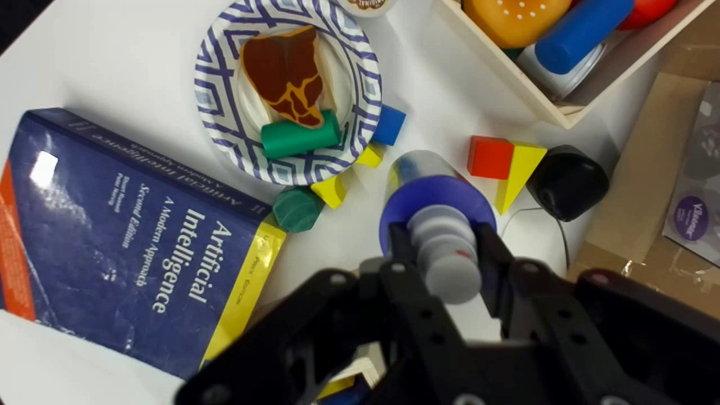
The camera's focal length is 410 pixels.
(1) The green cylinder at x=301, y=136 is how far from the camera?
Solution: The range from the camera to the green cylinder at x=301, y=136 is 12.8 inches.
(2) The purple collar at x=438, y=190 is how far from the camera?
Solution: The range from the camera to the purple collar at x=438, y=190 is 6.7 inches.
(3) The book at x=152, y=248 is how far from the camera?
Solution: The range from the camera to the book at x=152, y=248 is 14.1 inches.
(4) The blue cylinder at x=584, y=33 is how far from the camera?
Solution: The range from the camera to the blue cylinder at x=584, y=33 is 10.3 inches.
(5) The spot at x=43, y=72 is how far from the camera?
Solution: The range from the camera to the spot at x=43, y=72 is 14.7 inches.
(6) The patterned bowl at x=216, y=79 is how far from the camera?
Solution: The range from the camera to the patterned bowl at x=216, y=79 is 13.0 inches.
